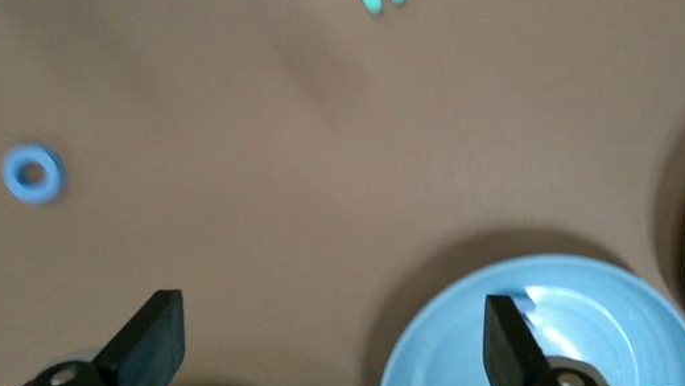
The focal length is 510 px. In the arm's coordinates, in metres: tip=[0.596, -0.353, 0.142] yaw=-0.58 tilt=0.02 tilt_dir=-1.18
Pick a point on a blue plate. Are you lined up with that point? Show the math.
Blue plate: at (590, 311)
Going straight down, the gripper lands at: (345, 202)
Error right in the image: about 0.151 m
Error up in the image: about -0.070 m
Image right, in the arm's axes = (cos(yaw), sin(yaw)) = (cos(-0.58), sin(-0.58)) = (0.836, -0.548)
Image up, in the arm's axes = (-sin(yaw), cos(yaw)) = (0.548, 0.836)
Move = error right * image right + error up * image up = 0.151 * (0.836, -0.548) + (-0.070) * (0.548, 0.836) = (0.088, -0.141) m
New position = tip + move = (0.596, -0.353) + (0.088, -0.141) = (0.684, -0.494) m
Distance to move = sqrt(0.088^2 + (-0.141)^2) = 0.166 m
Lined up (within 0.02 m)? 0.166 >= 0.02, so no
